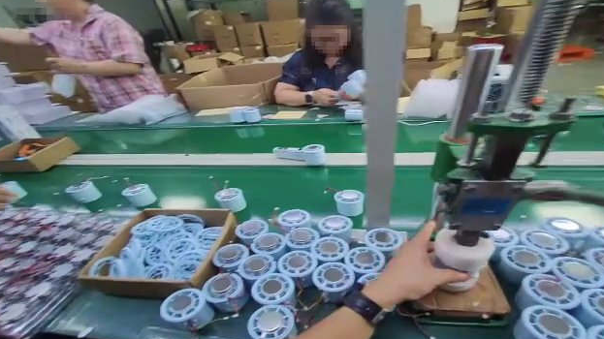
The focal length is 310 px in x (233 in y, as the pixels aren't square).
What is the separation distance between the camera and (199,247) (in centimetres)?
53.1

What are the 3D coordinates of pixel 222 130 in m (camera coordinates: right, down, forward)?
(-0.348, -0.225, 1.369)

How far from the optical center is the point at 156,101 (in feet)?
4.82

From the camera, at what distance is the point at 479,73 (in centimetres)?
30.4

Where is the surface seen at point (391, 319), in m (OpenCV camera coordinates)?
(0.124, 0.276, 0.405)

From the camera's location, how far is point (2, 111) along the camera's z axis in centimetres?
127.7

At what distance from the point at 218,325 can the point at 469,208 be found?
0.41 m

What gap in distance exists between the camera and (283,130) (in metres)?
1.19

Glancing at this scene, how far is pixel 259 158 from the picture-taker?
900 mm

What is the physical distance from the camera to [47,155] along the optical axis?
3.476 ft

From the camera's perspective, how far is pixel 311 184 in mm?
900

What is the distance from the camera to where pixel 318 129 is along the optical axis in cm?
114.7

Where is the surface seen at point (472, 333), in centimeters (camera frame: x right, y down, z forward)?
(22.4, 28.3, 37.8)
